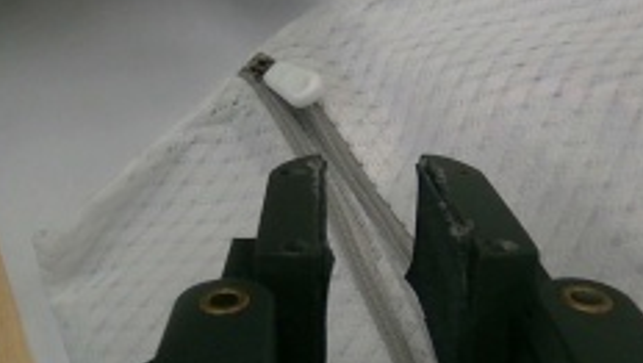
Depth estimate for the point at (184,231), please.
17.1 cm
Please report the distance between the lens and the point at (455,48).
16.6 cm
Which is nearer to the camera, would you say: the point at (480,336) or the point at (300,173)?
the point at (480,336)
What's the range from the camera to the point at (497,145)?
14.8 cm
Find the depth of the point at (633,98).
14.1 cm
How distant is the point at (95,250) from the point at (184,231)?
3.0 cm
